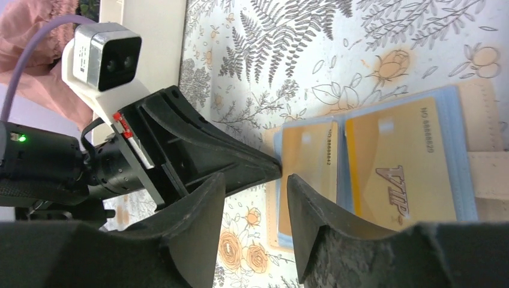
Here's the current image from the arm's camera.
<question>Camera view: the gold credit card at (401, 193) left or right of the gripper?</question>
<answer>Right.</answer>
